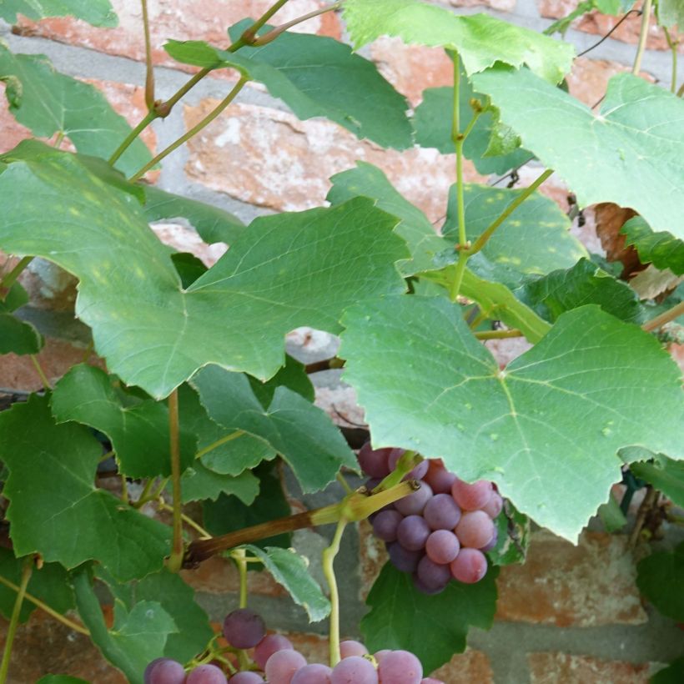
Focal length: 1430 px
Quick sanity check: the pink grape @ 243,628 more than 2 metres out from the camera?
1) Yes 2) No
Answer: 2
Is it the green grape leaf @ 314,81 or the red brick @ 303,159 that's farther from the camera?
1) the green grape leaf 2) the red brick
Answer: 2
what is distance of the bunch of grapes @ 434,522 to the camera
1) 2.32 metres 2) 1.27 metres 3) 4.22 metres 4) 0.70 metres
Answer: 4
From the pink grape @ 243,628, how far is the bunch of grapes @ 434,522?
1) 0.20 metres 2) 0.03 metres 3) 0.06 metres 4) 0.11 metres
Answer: 4
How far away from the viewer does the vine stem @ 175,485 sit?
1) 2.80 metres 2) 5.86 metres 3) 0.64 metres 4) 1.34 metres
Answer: 3
